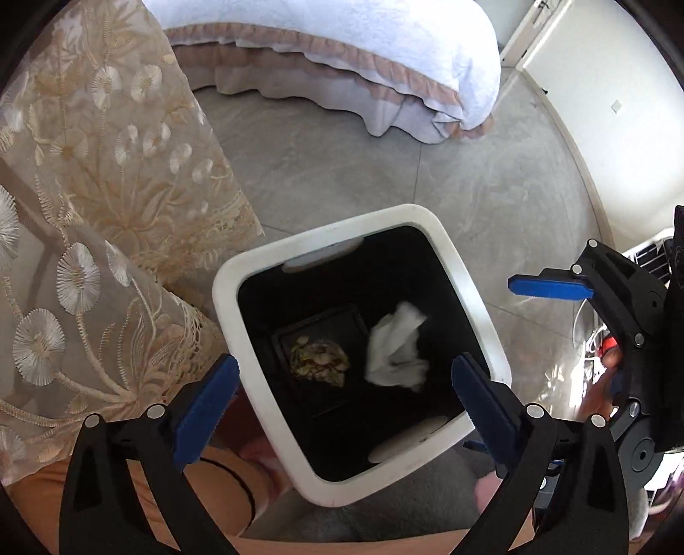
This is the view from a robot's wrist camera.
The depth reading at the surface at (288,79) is 544 mm.
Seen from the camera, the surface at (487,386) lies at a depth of 76 mm.
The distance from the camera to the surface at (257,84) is 572 mm.
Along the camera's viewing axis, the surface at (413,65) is 388 mm out.
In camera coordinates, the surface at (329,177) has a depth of 578 mm.
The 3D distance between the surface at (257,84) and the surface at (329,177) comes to 402 mm.
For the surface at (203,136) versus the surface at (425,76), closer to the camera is the surface at (203,136).
